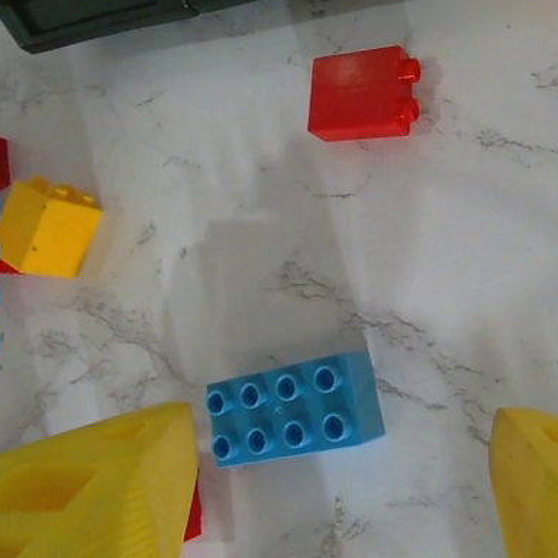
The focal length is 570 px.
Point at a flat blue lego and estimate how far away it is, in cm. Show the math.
Position in the image: (294, 407)
Edge pixels: (212, 426), (377, 394)
Size in the image = √((377 - 212)² + (426 - 394)²) = 168 px
Actual size ≈ 6.5 cm
Depth = focal length × actual size / size in the image = 570 × 6.5 / 168 = 22.1 cm
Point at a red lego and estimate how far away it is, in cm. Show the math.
Position in the image: (363, 96)
Edge pixels: (310, 96), (413, 91)
Size in the image = √((413 - 310)² + (96 - 91)²) = 103 px
Actual size ≈ 4.1 cm
Depth = focal length × actual size / size in the image = 570 × 4.1 / 103 = 22.7 cm
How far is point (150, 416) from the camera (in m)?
0.084
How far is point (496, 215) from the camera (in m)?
0.204
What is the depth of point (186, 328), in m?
0.258
